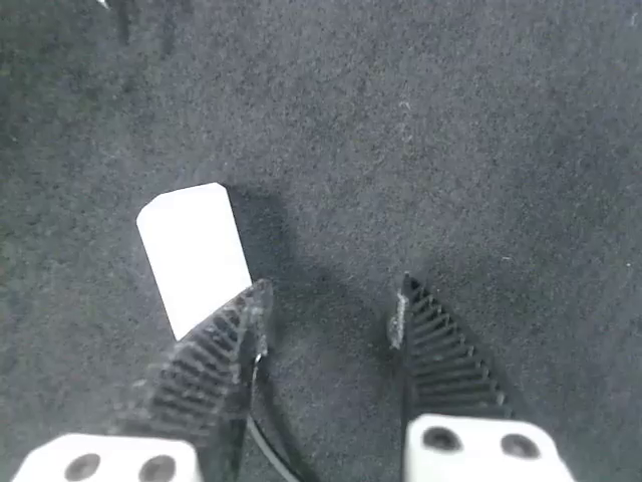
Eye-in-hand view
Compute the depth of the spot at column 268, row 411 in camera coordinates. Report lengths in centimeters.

15.4

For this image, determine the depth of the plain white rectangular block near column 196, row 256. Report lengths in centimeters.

13.5

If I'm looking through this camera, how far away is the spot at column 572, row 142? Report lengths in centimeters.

15.0

